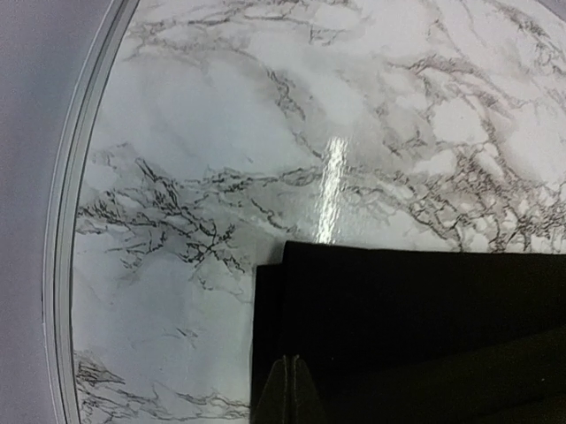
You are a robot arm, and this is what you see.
Q: distance the point at <271, 260> and the point at <84, 79>
A: 624 millimetres
B: 190 millimetres
C: 345 millimetres
D: 105 millimetres
A: B
Q: Please compare the point at <517, 260> and the point at <84, 79> and say which is nearer to the camera.
A: the point at <84, 79>
B: the point at <517, 260>
A: A
Q: Distance of the point at <456, 58> from the lens?
A: 202 millimetres
B: 336 millimetres
A: A
Q: Depth to the point at <271, 260>, please.
A: 182 millimetres
B: 103 millimetres
A: A
Q: Checking: how far is the point at <156, 401> from my camera right now?
A: 459 millimetres
B: 280 millimetres
C: 171 millimetres
D: 105 millimetres
A: C
Q: What is the depth value of the point at <122, 107>?
A: 90 millimetres
B: 25 millimetres
C: 47 millimetres
D: 172 millimetres
A: D
Q: How far is the point at <239, 322> from me, looking through this camera?
A: 324 millimetres
B: 99 millimetres
C: 179 millimetres
A: C
Q: How far do you reckon the point at <156, 401> is from the point at <122, 107>?
A: 67 millimetres
B: 364 millimetres
C: 207 millimetres
D: 118 millimetres
A: C
